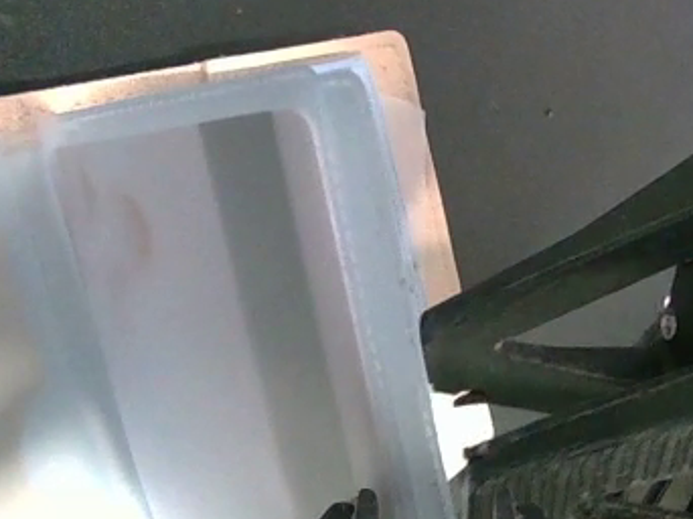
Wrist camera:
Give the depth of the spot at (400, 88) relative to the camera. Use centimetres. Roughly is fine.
18 centimetres

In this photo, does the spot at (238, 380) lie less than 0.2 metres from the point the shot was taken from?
yes

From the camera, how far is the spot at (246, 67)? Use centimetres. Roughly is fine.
15 centimetres

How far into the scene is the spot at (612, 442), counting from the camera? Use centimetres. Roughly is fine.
10 centimetres

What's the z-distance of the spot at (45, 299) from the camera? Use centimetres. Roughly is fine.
12 centimetres

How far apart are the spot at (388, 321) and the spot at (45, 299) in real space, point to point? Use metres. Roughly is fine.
0.06 metres

